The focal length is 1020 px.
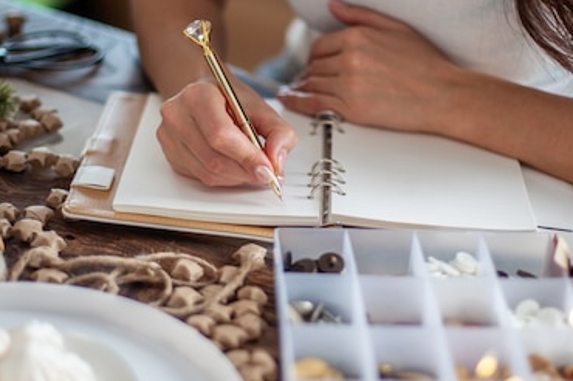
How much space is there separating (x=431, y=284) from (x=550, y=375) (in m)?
0.11

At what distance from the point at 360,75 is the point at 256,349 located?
0.43 m

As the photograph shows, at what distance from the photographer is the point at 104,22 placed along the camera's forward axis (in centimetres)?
269

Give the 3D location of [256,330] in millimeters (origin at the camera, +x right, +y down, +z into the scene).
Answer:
(-22, 100, 723)

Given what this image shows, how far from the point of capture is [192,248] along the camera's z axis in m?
0.84

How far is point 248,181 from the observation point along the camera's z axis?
0.89m

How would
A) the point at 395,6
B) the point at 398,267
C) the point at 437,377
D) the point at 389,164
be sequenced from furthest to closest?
the point at 395,6
the point at 389,164
the point at 398,267
the point at 437,377

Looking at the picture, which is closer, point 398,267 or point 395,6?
point 398,267

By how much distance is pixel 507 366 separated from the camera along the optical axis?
65cm

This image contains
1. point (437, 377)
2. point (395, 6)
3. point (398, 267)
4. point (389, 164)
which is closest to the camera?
point (437, 377)

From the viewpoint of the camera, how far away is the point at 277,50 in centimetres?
253

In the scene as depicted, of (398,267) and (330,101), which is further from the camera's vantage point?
(330,101)

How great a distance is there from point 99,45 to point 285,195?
47 cm

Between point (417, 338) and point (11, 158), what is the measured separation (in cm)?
45

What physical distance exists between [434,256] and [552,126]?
28 cm

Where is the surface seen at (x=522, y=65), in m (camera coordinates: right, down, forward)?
(0.27, -0.14, 1.17)

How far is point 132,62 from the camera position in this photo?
122 cm

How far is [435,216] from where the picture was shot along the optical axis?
0.88 m

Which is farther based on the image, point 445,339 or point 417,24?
point 417,24

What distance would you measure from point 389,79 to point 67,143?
1.09 ft

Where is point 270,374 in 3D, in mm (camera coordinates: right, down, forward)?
(-11, 122, 673)

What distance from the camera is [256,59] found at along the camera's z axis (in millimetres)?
2582

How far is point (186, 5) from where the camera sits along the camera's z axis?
3.98 feet
